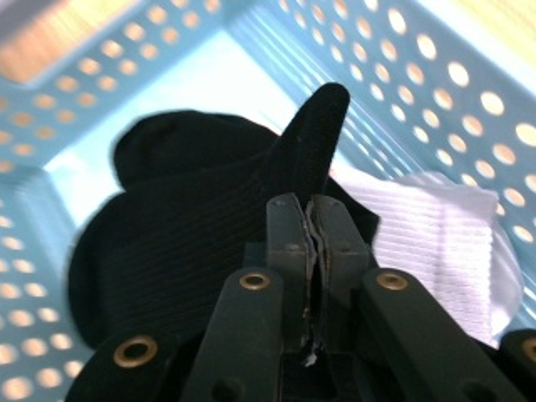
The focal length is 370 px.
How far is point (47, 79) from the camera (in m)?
0.180
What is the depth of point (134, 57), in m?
0.201
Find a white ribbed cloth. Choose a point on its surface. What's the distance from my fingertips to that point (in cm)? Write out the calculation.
Where the fingertips would meet: pixel (299, 221), depth ≈ 11.2 cm
White ribbed cloth: pixel (441, 243), depth ≈ 14.8 cm
Ahead = object depth - fingertip depth = 14.8 - 11.2 = 3.6 cm
Right of the fingertips ≈ 6.1 cm
Down from the fingertips ≈ 1.1 cm
Distance = √(ahead² + right² + down²) = √(3.6² + 6.1² + 1.1²) = 7.2 cm
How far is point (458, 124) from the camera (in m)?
0.141
